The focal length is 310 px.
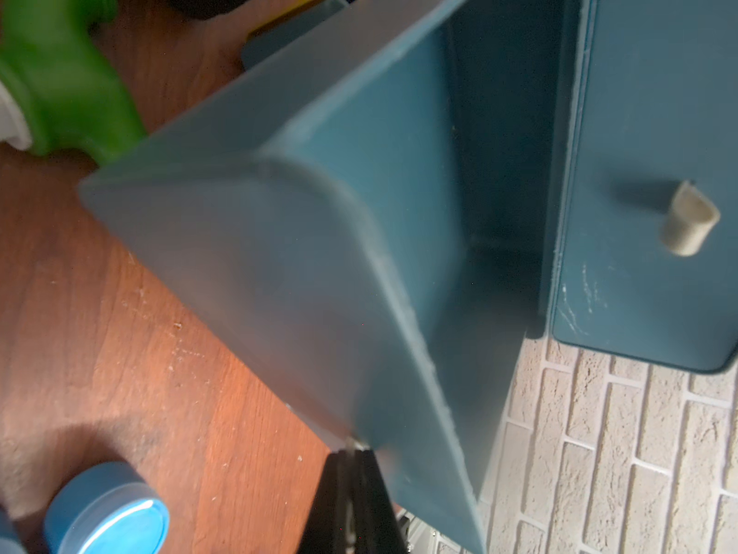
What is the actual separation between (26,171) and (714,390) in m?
0.757

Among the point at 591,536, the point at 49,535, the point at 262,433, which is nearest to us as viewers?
the point at 49,535

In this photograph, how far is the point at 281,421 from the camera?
8.59 inches

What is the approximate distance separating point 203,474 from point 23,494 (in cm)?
7.8

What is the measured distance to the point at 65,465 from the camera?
0.381 feet

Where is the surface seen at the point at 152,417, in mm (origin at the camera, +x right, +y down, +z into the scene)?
(-105, 64, 143)

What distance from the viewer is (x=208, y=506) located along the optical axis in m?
0.175

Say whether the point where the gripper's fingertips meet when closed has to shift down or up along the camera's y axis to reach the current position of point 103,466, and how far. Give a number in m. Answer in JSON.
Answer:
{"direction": "down", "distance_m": 0.023}

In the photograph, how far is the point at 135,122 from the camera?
0.361 feet

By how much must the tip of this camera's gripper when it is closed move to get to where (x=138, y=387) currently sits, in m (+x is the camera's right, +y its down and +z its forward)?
(-0.101, -0.005, 0.043)

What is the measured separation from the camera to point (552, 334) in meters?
0.193

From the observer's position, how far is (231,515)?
191 mm

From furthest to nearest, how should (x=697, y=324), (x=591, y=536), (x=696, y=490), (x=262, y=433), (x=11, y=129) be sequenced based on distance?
(x=591, y=536), (x=696, y=490), (x=262, y=433), (x=697, y=324), (x=11, y=129)

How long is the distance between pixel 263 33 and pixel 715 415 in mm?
712

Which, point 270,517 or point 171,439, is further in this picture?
point 270,517

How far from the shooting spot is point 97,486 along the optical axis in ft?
0.376

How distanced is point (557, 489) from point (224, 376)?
64.2cm

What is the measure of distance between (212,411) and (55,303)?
0.302 feet

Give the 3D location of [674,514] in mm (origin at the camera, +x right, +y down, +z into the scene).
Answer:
(459, 336, 485)

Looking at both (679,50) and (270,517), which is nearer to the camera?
(679,50)

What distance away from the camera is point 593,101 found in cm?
11.3

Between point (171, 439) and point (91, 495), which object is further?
point (171, 439)

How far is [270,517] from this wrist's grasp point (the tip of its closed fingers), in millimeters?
183

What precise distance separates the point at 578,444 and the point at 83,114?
0.723 meters

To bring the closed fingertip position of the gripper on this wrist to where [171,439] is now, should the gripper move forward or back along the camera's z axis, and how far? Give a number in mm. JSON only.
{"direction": "forward", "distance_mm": 58}

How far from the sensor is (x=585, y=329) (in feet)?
0.588

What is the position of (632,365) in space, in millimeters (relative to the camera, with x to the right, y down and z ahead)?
(431, 137, 532)
